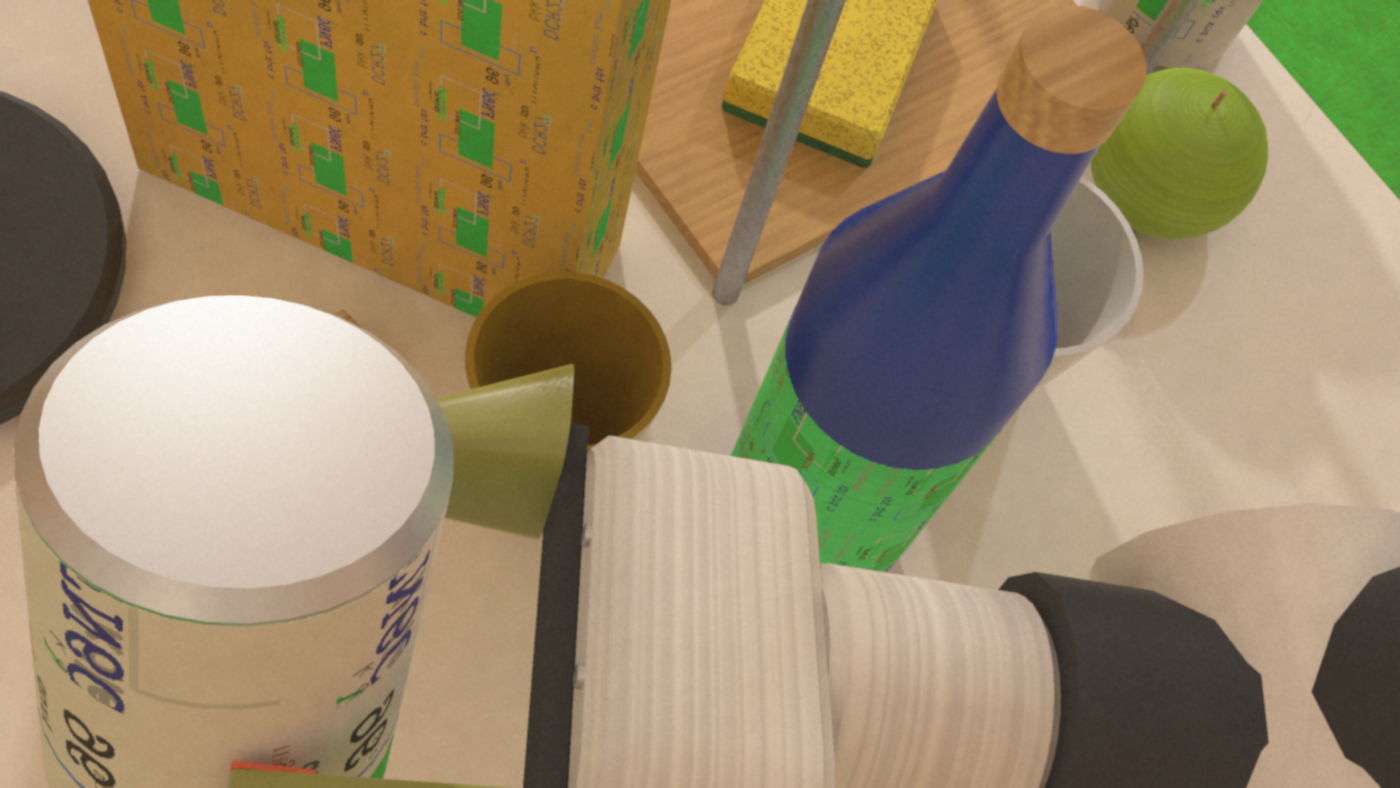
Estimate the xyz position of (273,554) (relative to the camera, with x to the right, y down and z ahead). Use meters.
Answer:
(-0.070, 0.026, 0.248)

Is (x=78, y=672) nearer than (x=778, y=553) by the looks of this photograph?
Yes

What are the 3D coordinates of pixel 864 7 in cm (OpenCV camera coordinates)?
(7.6, -17.8, 69.4)

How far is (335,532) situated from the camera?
0.832 ft

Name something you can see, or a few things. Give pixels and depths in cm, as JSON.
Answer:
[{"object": "can", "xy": [226, 543], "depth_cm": 24.7}]

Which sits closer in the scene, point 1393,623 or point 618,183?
point 1393,623

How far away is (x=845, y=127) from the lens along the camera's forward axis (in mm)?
665

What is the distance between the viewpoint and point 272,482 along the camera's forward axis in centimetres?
25.7

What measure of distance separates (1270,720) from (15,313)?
476mm

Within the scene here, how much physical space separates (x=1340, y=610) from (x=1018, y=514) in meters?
0.310

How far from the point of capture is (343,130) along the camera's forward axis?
548 mm

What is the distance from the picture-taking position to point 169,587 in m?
0.240

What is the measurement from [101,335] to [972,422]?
249 millimetres

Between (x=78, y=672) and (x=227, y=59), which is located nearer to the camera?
(x=78, y=672)

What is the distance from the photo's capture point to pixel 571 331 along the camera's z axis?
55.6cm

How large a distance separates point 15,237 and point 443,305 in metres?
0.168

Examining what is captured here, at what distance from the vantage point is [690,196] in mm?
663

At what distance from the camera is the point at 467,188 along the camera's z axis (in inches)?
21.60
